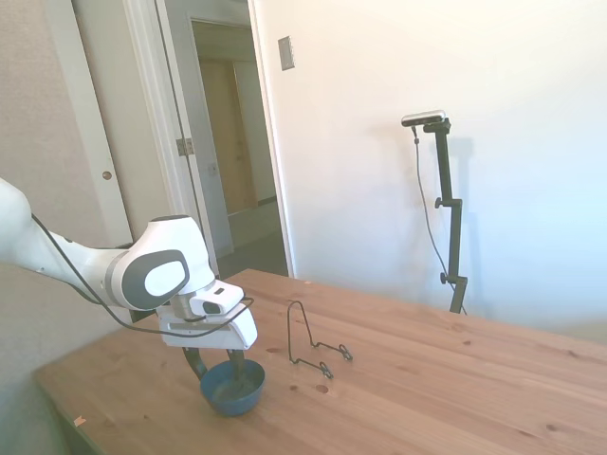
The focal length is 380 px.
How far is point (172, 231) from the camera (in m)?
0.611
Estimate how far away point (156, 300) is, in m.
0.564
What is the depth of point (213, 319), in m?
0.654
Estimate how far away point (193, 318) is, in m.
0.668
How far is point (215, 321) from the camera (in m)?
0.667
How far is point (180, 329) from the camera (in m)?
0.704
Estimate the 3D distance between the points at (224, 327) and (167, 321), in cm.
12.7
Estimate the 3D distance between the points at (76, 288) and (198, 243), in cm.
20.4
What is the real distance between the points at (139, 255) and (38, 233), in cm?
13.8
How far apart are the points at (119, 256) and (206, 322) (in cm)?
19.4
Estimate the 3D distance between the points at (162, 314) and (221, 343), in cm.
13.1
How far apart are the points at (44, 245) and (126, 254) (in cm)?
11.0
